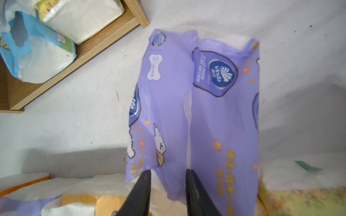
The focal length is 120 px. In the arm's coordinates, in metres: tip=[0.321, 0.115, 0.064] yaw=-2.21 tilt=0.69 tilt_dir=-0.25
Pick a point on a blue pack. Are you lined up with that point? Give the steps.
Blue pack: at (28, 46)
Where the gripper would land if lowered straight down: (170, 177)
Gap right in the picture ≈ -0.173 m
Gap up in the picture ≈ 0.126 m
Picture right, in the arm's axes = (cos(yaw), sin(yaw)) = (cos(-2.21), sin(-2.21)) = (-0.597, -0.803)
Picture up, in the arm's axes = (-sin(yaw), cos(yaw)) = (0.803, -0.597)
Move = gap right × picture right + gap up × picture up = -0.173 × (-0.597, -0.803) + 0.126 × (0.803, -0.597) = (0.204, 0.064) m
Goal = tip + move = (0.321, 0.115) + (0.204, 0.064) = (0.525, 0.179) m
Distance to move = √(0.204² + 0.064²) = 0.214 m
Lined up (within 0.02 m)? 0.214 ≥ 0.02, so no
